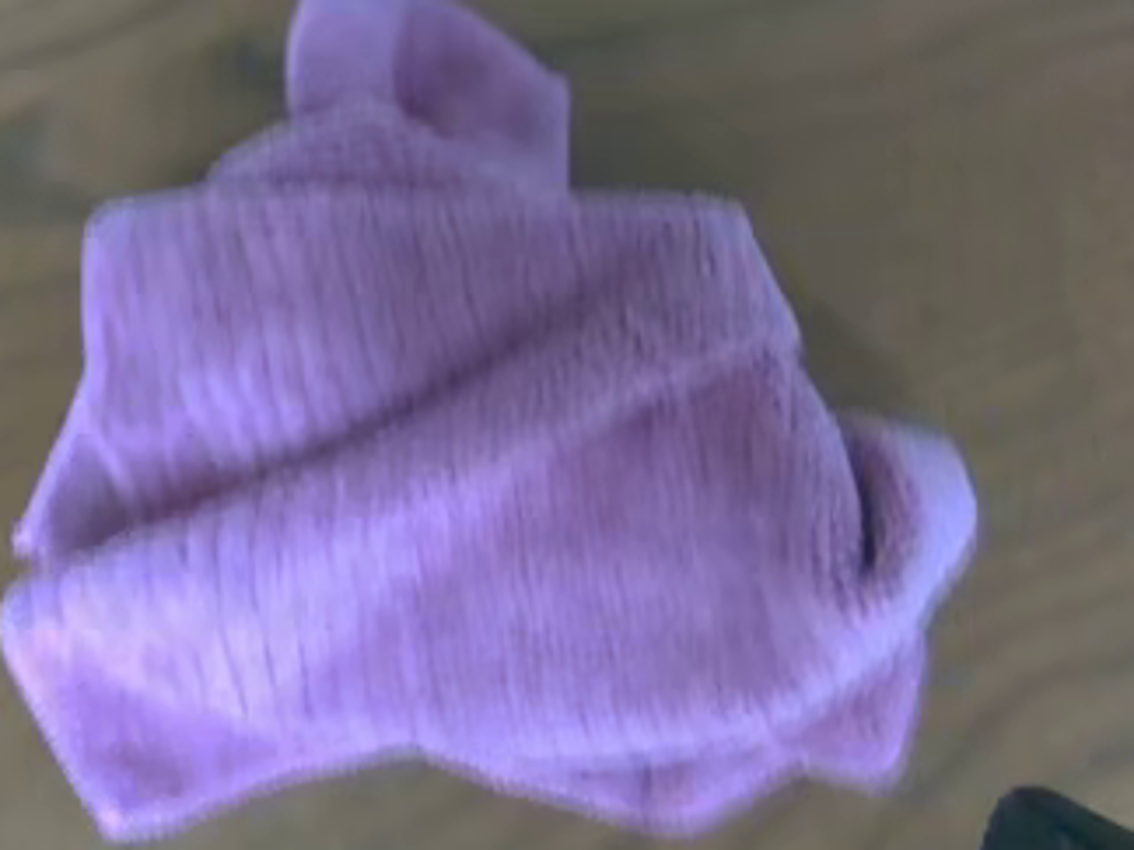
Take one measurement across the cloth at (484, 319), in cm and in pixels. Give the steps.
Physical span: about 19.2 cm
Edge pixels: (481, 21), (490, 783)
Span in pixels = sqrt((490 - 481)^2 + (783 - 21)^2) = 762 px
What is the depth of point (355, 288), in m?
0.245
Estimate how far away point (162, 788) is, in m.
0.270
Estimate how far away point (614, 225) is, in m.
0.233
